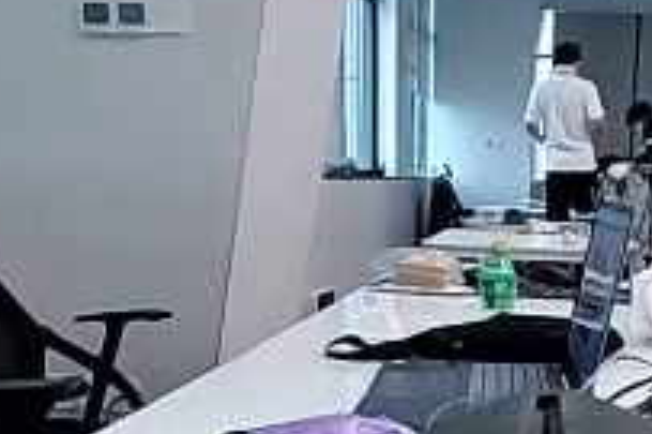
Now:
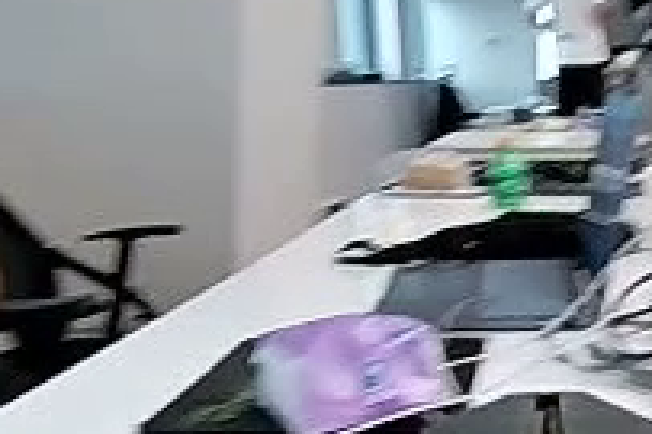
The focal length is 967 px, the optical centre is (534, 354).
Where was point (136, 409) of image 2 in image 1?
out of view
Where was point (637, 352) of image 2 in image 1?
out of view
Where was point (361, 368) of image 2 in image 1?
out of view
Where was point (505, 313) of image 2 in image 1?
hidden
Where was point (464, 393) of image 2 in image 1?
out of view
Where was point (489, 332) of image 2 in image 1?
out of view
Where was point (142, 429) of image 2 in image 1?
out of view
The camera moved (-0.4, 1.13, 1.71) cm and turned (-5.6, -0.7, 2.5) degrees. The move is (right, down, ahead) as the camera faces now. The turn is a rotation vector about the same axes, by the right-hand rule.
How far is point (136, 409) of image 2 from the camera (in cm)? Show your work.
In image 1: out of view, so can't triangulate
Estimated depth ≈ 74.2 cm
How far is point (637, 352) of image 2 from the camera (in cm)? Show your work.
In image 1: out of view, so can't triangulate
Estimated depth ≈ 85.4 cm
